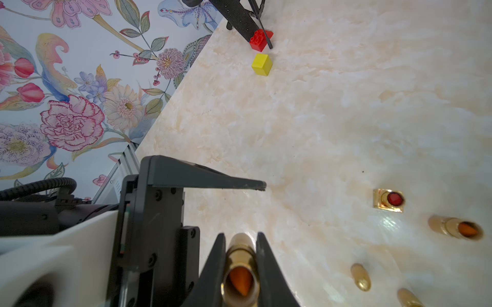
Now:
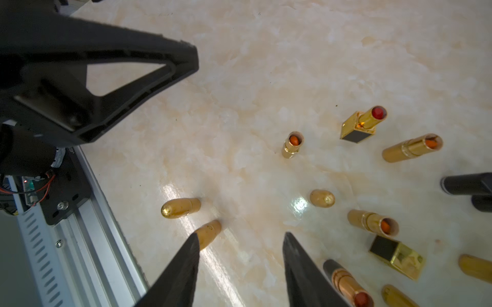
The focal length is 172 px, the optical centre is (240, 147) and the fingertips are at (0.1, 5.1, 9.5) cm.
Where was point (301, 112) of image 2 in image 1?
[327, 182]
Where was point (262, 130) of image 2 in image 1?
[294, 204]
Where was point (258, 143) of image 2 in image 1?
[292, 217]
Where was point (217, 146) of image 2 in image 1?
[258, 220]
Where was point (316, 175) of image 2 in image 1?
[353, 247]
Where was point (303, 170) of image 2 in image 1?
[338, 242]
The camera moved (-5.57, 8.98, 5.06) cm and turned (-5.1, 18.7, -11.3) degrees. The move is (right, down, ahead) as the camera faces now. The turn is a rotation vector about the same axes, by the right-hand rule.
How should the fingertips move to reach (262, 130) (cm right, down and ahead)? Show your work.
Same point in image 1: (294, 204)
Lens distortion: small, but non-square pixels can throw off triangulation
Estimated depth ~ 25.1 cm
Right of the camera ~ 3.2 cm
Down from the camera ~ -2.2 cm
Offset = (right, down, depth) - fingertips = (3.2, -2.2, 25.1) - (0.1, 5.1, 9.5) = (3.1, -7.3, 15.6) cm
Would closing now pinch that exact spot? no
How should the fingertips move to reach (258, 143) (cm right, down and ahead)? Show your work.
Same point in image 1: (292, 217)
Lens distortion: small, but non-square pixels can throw off triangulation
Estimated depth ~ 24.7 cm
Right of the camera = (x - centre x) * depth / focal length = (258 - 240) * 24.7 / 172 = 2.6 cm
Down from the camera = (y - centre y) * depth / focal length = (143 - 147) * 24.7 / 172 = -0.6 cm
Offset = (right, down, depth) - fingertips = (2.6, -0.6, 24.7) - (0.1, 5.1, 9.5) = (2.5, -5.7, 15.2) cm
Would closing now pinch that exact spot? no
